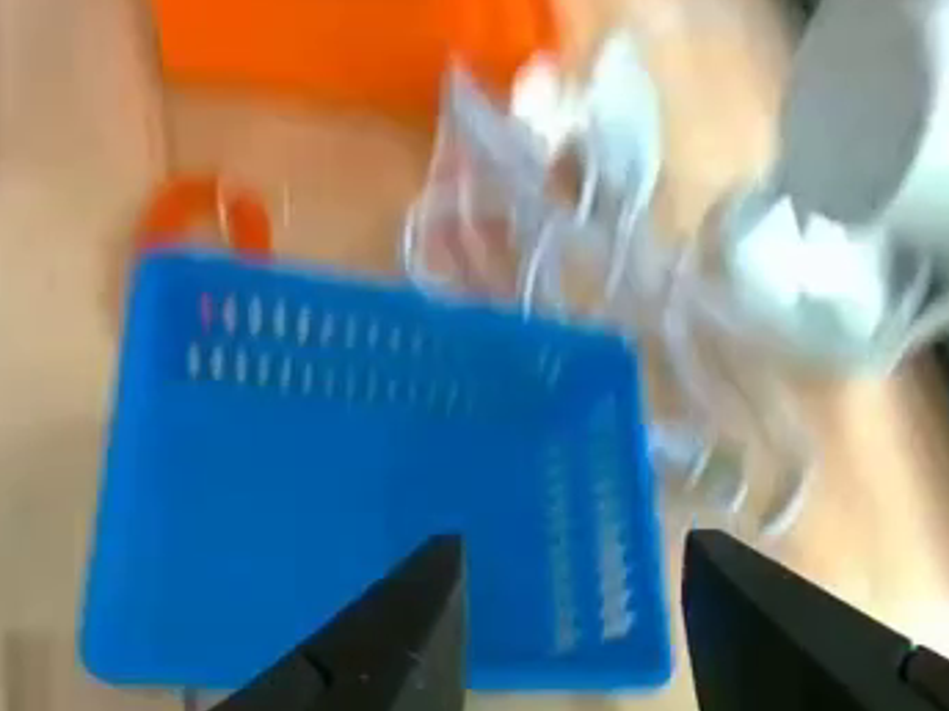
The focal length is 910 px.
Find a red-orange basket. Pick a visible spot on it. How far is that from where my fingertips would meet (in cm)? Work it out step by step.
Where the fingertips would meet: pixel (599, 588), depth ~ 10.9 cm
Red-orange basket: pixel (324, 20), depth ~ 30.5 cm
Ahead = object depth - fingertip depth = 30.5 - 10.9 = 19.6 cm
Right of the fingertips ~ -7.4 cm
Down from the fingertips ~ -15.9 cm
Total distance = sqrt(ahead**2 + right**2 + down**2) = sqrt(19.6**2 + (-7.4)**2 + (-15.9)**2) = 26.3 cm
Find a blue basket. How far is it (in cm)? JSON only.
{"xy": [354, 417], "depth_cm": 30.2}
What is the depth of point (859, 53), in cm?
31.4
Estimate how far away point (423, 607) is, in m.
0.08
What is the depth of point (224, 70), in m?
0.33
